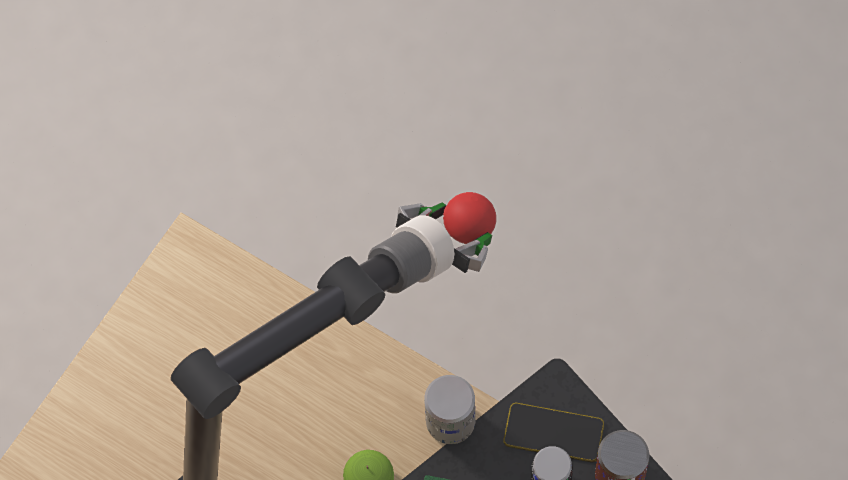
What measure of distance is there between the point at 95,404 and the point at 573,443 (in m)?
0.720

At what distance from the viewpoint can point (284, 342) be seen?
309.1 cm

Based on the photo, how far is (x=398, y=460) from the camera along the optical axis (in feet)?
11.732

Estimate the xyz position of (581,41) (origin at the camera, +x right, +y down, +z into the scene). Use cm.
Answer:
(30.5, -38.5, 466.3)

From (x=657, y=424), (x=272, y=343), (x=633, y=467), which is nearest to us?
(x=272, y=343)

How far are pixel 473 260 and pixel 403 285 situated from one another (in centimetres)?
11.1

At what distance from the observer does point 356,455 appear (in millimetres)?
3519

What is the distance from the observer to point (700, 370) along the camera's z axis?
14.439 ft

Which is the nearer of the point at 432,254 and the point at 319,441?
the point at 432,254

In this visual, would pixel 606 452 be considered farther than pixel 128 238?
No

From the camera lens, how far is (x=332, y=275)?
123.58 inches

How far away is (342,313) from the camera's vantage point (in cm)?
313.5

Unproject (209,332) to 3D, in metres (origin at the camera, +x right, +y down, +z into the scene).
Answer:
(-0.327, 0.141, 3.660)

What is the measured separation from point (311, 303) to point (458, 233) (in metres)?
0.280

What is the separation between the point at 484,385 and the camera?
4.400 metres

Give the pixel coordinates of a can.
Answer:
(450, 409)

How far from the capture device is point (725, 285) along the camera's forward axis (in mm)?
4463

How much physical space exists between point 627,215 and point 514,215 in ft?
0.697
